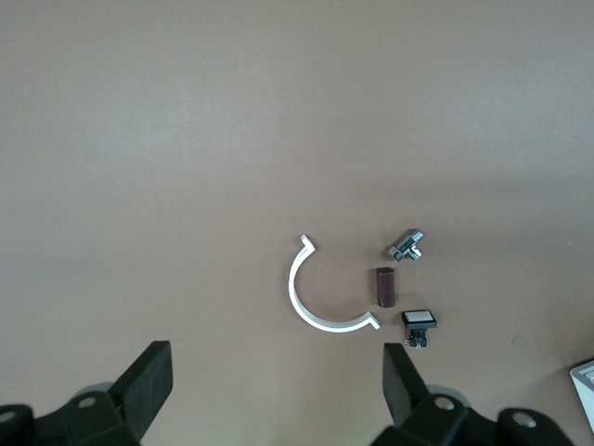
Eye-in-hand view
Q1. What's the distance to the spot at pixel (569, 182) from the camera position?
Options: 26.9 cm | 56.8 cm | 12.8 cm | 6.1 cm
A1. 56.8 cm

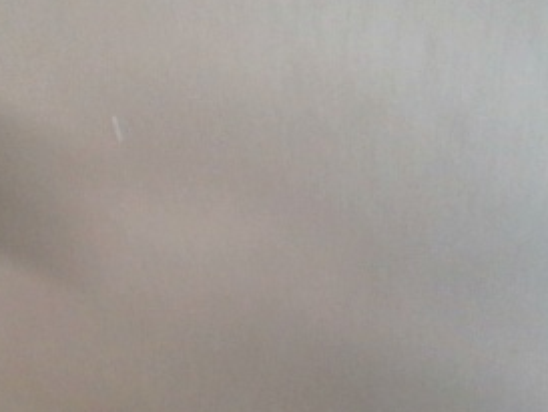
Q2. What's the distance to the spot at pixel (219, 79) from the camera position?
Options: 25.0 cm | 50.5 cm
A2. 25.0 cm

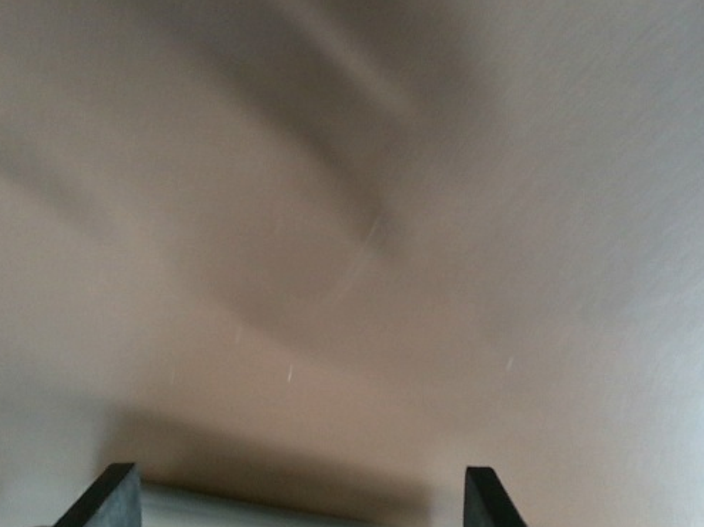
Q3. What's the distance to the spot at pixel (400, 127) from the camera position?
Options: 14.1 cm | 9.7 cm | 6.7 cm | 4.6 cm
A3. 14.1 cm

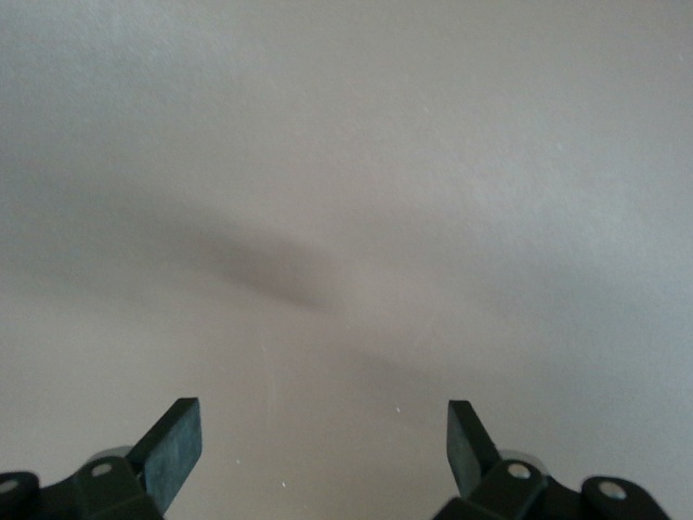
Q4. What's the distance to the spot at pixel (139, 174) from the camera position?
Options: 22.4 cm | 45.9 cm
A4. 22.4 cm

